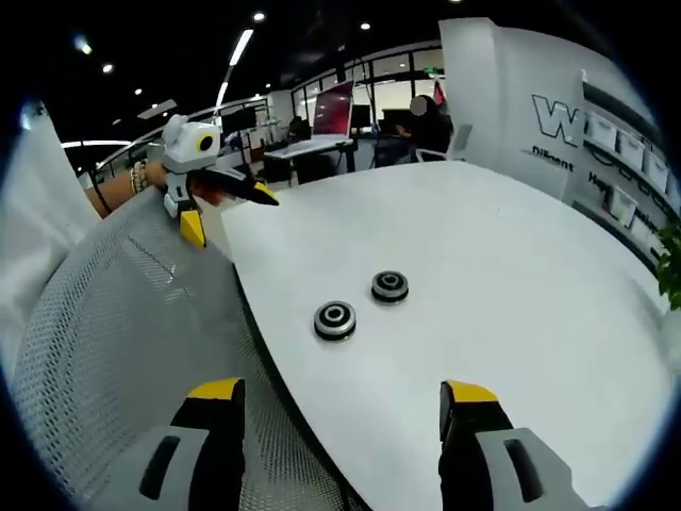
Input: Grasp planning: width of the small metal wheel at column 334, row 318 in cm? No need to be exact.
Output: 4 centimetres
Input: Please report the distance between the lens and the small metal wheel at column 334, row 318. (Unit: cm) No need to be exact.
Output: 22 centimetres
